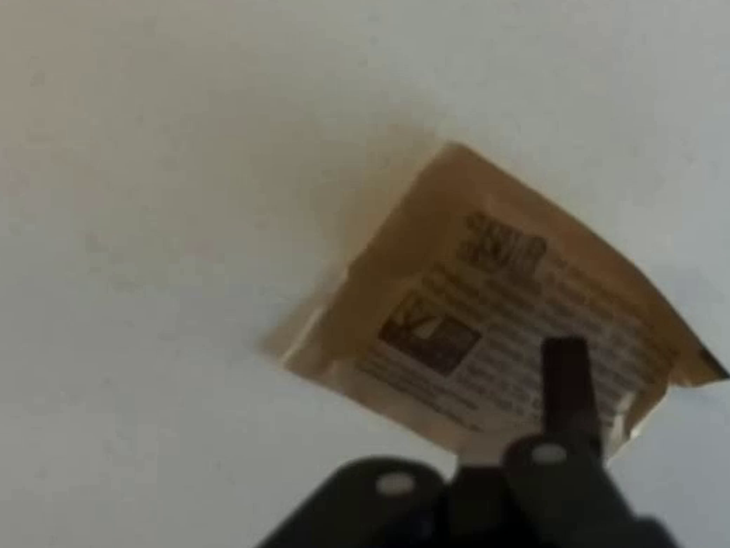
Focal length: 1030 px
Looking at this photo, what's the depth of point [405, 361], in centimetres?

17.7

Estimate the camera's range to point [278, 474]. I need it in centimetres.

18.9

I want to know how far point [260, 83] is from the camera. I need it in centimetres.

15.3

